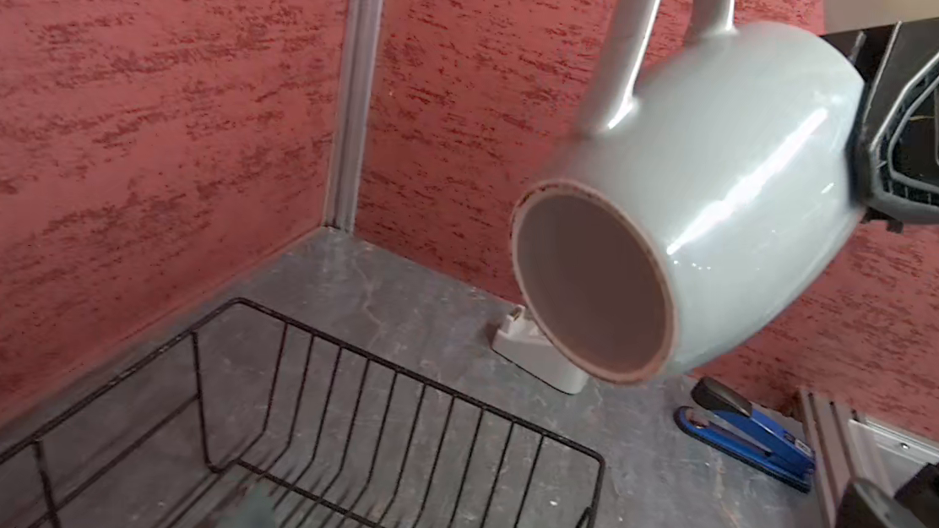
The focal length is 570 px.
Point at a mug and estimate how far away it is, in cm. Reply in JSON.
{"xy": [691, 208], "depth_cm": 12.4}
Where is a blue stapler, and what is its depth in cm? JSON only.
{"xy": [764, 448], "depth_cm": 64.0}
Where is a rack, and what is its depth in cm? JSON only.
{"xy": [432, 500], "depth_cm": 50.2}
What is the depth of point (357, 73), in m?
0.819
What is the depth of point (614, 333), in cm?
13.9
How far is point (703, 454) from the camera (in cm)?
64.3
